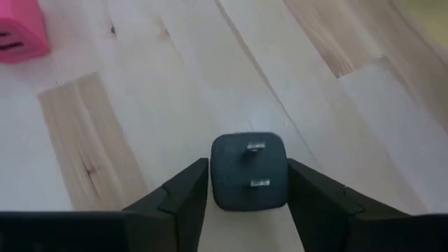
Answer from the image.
Q: The gripper tips — how far from the small black cube at (249, 171)? Reply in plain English.
A: I'd put it at 1.7 cm.
